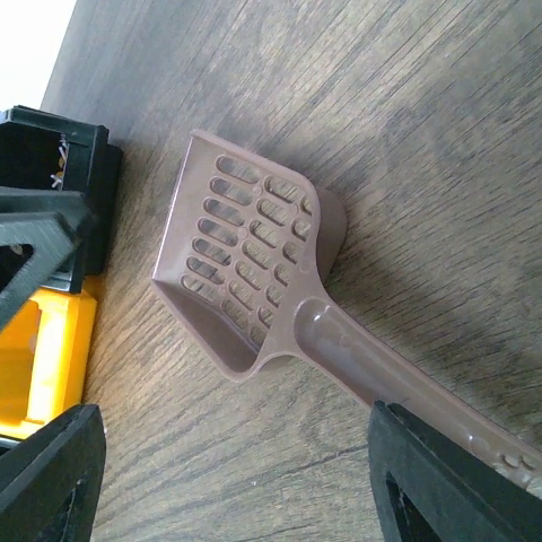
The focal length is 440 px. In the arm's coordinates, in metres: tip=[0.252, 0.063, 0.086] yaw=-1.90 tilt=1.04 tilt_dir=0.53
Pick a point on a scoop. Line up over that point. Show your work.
Scoop: pixel (242, 260)
Going straight down, the gripper lands at: (380, 408)
Offset right in the image ≈ -0.086 m
Offset up in the image ≈ 0.057 m
Image right, in the arm's axes = (cos(yaw), sin(yaw)) = (cos(-1.90), sin(-1.90)) = (-0.323, -0.946)
Image up, in the arm's axes = (-sin(yaw), cos(yaw)) = (0.946, -0.323)
Move = offset right × image right + offset up × image up = -0.086 × (-0.323, -0.946) + 0.057 × (0.946, -0.323) = (0.082, 0.063) m
Target = tip + move = (0.252, 0.063) + (0.082, 0.063) = (0.334, 0.126) m
Length of the move = √(0.082² + 0.063²) = 0.103 m
Lined up before the move (within 0.02 m)? 0.103 ≥ 0.02, so no
